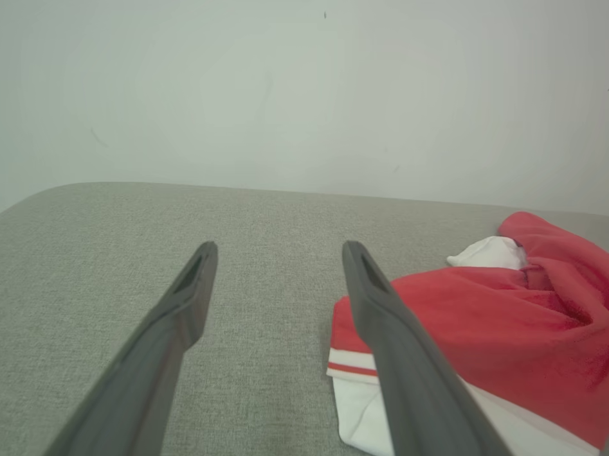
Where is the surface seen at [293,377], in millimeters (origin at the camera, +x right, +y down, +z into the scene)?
(-7, 96, 194)

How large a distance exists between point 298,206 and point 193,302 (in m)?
0.327

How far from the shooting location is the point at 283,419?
17.3cm

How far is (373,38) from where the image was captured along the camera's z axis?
53.6cm

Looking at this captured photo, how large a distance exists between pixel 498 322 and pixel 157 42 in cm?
59.4

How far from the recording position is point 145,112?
0.537 meters

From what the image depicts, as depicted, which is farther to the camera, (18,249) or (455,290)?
(18,249)

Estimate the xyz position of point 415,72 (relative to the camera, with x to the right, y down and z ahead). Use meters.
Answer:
(0.194, -0.273, 0.568)

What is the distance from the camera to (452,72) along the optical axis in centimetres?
57.5

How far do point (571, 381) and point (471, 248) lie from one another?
0.166 m

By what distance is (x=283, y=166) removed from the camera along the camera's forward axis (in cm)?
61.2

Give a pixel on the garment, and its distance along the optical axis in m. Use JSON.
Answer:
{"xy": [507, 318], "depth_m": 0.204}

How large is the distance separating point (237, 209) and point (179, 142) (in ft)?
0.918

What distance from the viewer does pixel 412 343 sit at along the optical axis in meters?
0.070

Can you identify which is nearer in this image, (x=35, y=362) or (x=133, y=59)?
(x=35, y=362)

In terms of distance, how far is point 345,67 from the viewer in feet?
1.802

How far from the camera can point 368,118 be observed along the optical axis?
592mm
